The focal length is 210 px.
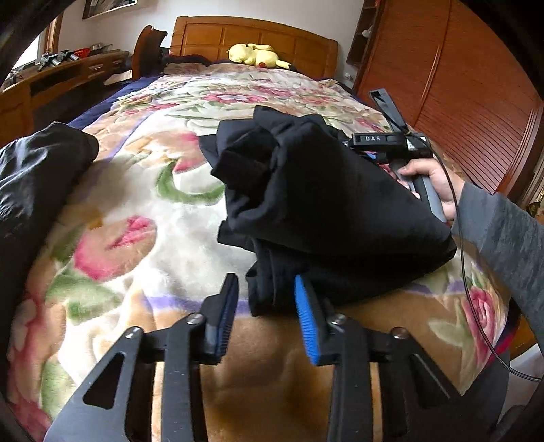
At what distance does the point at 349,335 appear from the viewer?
0.219 ft

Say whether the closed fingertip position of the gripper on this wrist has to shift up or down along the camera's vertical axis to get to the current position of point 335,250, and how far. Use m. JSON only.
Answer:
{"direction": "up", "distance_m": 0.022}

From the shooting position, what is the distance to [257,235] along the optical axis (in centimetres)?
10.9

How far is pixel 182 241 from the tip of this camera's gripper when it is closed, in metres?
0.077

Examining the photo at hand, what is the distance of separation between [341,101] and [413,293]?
109.2 cm

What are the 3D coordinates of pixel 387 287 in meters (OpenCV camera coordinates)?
(0.095, 0.046, 0.140)

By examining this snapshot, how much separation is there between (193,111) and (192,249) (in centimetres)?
39.4

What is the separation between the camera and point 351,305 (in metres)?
0.139

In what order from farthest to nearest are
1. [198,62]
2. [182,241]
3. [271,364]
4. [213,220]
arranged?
[198,62], [213,220], [182,241], [271,364]

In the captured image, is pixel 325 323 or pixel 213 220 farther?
pixel 213 220

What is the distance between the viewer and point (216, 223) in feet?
0.601

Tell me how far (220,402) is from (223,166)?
0.117 metres

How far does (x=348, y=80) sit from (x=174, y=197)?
2.124 metres

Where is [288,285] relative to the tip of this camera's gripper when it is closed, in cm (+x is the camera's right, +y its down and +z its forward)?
(1.3, -0.2, -1.3)

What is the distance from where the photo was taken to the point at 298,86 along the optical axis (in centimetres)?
105.6

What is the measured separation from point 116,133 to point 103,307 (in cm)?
34.8

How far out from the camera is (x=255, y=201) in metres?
0.107

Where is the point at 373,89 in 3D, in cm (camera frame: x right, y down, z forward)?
(79.6, -103.7, 116.5)

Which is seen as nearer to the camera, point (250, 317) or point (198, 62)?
point (250, 317)

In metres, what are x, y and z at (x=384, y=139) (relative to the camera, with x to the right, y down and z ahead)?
(0.149, -0.112, 0.218)

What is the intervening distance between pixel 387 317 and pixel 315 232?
0.099 meters

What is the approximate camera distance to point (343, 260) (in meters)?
0.127

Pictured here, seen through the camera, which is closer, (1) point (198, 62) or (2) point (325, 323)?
(2) point (325, 323)

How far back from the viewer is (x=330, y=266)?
126 mm

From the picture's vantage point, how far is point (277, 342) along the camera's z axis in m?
0.109

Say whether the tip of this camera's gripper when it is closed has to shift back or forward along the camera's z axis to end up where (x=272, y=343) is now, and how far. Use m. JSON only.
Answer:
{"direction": "back", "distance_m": 0.022}

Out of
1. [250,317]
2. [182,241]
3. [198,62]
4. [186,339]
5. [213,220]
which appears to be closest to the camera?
[186,339]
